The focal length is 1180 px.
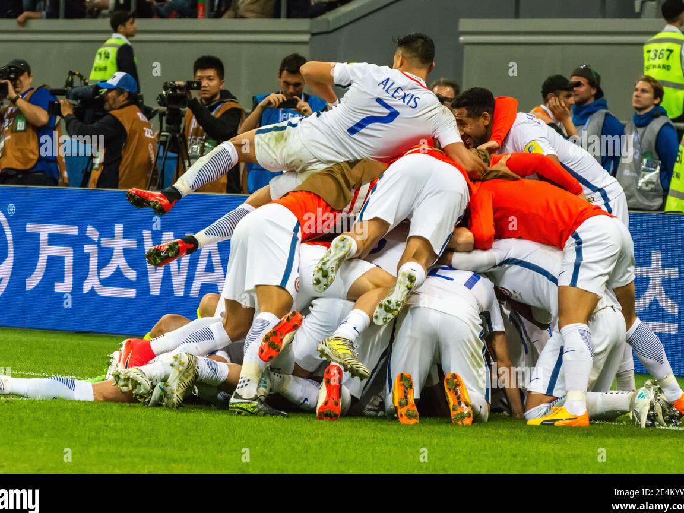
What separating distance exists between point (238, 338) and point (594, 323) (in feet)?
7.14

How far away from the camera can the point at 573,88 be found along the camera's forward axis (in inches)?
423

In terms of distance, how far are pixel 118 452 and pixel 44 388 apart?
1812mm

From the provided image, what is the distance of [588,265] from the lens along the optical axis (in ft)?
23.0

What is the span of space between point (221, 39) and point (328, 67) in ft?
25.9

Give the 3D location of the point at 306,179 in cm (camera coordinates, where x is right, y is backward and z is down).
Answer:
(-23, -751, -49)

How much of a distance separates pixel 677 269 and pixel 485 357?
113 inches

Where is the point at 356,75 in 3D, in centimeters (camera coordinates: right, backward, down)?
(10, -774, -119)

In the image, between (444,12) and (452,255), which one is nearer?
(452,255)

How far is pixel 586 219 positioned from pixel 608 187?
142 centimetres

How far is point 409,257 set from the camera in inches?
270

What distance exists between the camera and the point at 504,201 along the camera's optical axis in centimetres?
738

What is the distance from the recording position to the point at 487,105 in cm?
822

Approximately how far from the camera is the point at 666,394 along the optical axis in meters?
7.49

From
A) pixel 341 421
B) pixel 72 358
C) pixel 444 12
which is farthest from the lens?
pixel 444 12

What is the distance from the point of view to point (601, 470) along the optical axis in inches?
208

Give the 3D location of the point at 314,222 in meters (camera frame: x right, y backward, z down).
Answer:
(-0.17, -7.25, -0.21)

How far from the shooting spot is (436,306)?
22.5 ft

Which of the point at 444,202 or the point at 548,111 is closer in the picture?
the point at 444,202

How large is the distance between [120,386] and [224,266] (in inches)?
159

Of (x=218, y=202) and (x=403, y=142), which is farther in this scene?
(x=218, y=202)

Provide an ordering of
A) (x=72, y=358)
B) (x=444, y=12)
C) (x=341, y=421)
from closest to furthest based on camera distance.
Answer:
1. (x=341, y=421)
2. (x=72, y=358)
3. (x=444, y=12)

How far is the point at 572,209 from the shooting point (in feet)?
23.8
